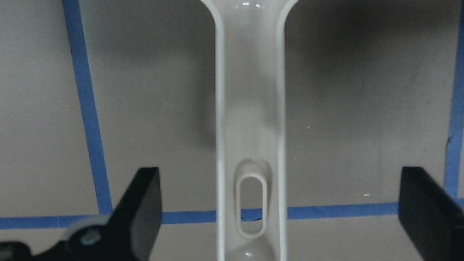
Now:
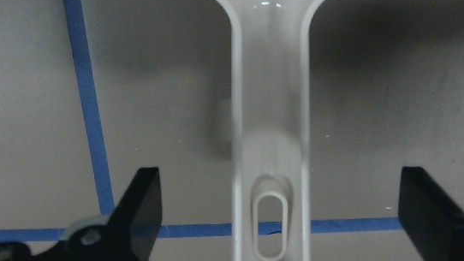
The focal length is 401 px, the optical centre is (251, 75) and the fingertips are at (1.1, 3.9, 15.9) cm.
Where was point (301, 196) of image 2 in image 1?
[278, 176]
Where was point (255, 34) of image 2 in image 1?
[237, 32]
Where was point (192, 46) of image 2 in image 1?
[181, 43]
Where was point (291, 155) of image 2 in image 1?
[270, 140]
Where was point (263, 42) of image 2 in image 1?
[244, 39]
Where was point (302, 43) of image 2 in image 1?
[278, 40]
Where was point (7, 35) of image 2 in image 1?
[9, 33]
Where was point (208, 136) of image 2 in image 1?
[197, 128]
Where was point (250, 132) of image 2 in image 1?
[232, 118]
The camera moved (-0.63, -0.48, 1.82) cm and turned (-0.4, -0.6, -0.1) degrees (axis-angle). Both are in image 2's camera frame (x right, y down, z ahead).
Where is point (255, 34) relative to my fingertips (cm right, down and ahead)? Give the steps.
Same point in image 1: (237, 32)
Lens distortion: small
Without the rotation = (237, 32) rotated by (0.4, 0.6, 0.1) degrees = (241, 29)
Shift in x = 241 - 255 = -14 px
Pixels from centre = 241 - 251 = -10 px
Depth = (focal length * move right - pixels from centre * move ahead) / shift = (401 * (-0.63) - (-10) * 1.82) / (-14) = (-252.63 - (-18.2)) / (-14) = -234.43 / (-14) = 16.7 cm
Right of the camera = (x - centre x) * depth / focal length = (255 - 251) * 16.7 / 401 = 0.2 cm
Down from the camera = (y - centre y) * depth / focal length = (34 - 75) * 16.7 / 401 = -1.7 cm
From the fingertips = (right, down, depth) - fingertips = (0.2, -1.7, 16.7) - (1.1, 3.9, 15.9) = (-0.9, -5.6, 0.8) cm
If I closed now, would that point be between the fingertips? no
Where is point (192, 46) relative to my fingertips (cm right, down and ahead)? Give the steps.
Same point in image 1: (181, 43)
Lens distortion: small
Without the rotation = (181, 43) rotated by (0.4, 0.6, 0.1) degrees = (185, 40)
Shift in x = 185 - 192 = -7 px, too small to triangulate
Depth: about 22.7 cm
Right of the camera = (x - centre x) * depth / focal length = (192 - 251) * 22.7 / 401 = -3.3 cm
Down from the camera = (y - centre y) * depth / focal length = (46 - 75) * 22.7 / 401 = -1.6 cm
From the fingertips = (right, down, depth) - fingertips = (-3.3, -1.6, 22.7) - (1.1, 3.9, 15.9) = (-4.4, -5.5, 6.8) cm
If I closed now, would that point be between the fingertips? no
